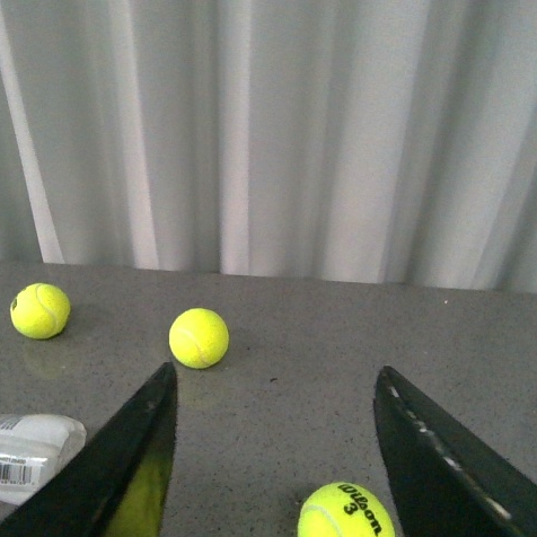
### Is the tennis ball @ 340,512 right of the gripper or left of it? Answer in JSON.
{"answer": "right"}

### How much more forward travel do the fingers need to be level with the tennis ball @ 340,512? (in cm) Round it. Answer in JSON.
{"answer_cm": 11}

